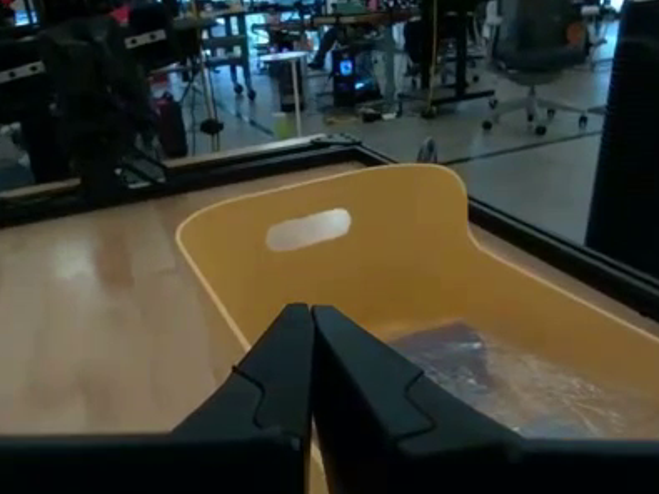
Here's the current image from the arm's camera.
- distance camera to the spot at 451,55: 175.9 in
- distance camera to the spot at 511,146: 140.0 in
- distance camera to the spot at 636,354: 10.5 in
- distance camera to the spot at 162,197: 27.7 in
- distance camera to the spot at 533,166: 126.2 in
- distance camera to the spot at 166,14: 21.2 in
